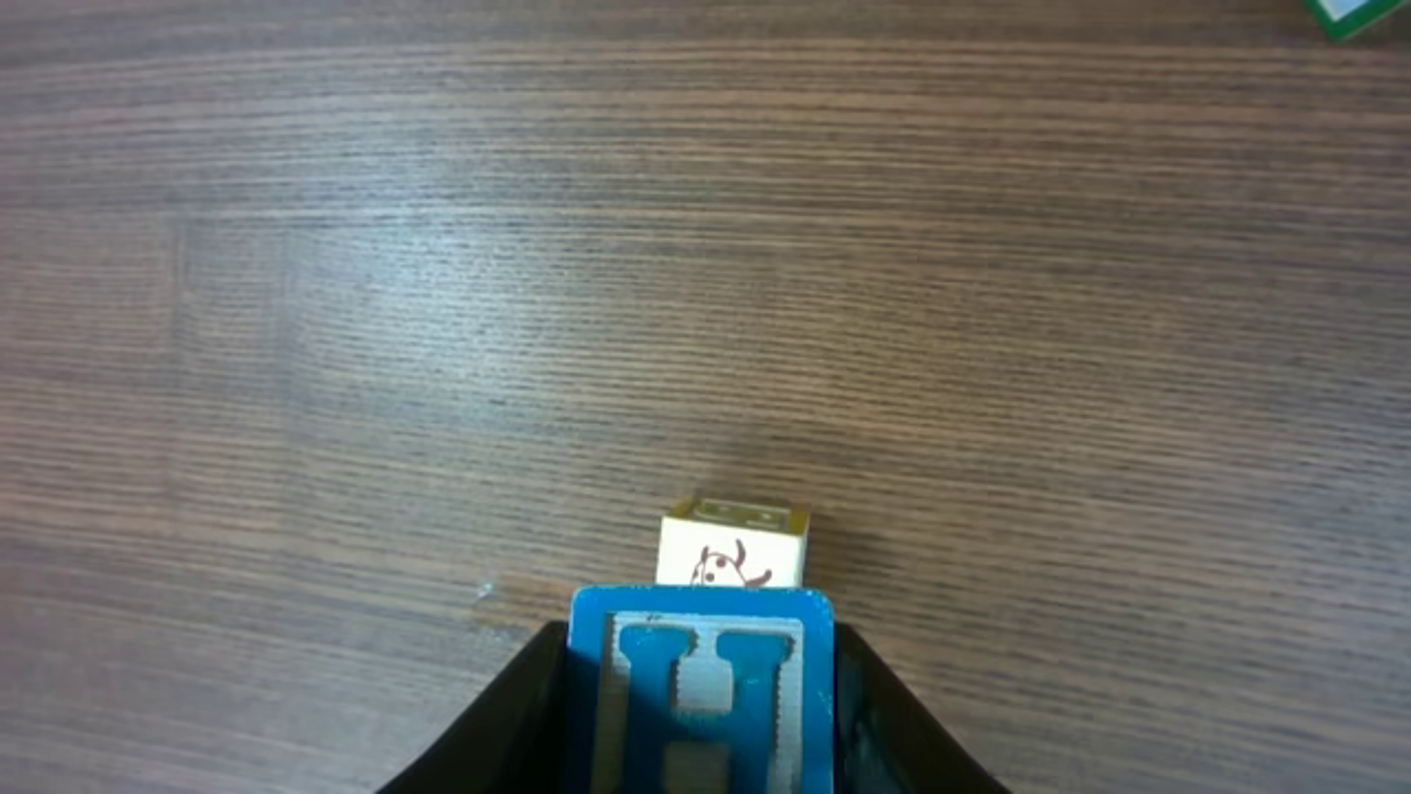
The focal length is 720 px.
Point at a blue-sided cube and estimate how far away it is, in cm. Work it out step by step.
Pixel: (697, 660)
Endpoints: (569, 689), (832, 689)
Span in pixels = 832 - 569 = 263 px
Real span ~ 3.0 cm
Distance from the camera = focal length * real span / span in pixels = 720 * 3.0 / 263 = 8.2 cm
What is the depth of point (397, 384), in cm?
19.3
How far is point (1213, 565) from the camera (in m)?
0.157
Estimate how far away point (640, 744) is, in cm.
8.1
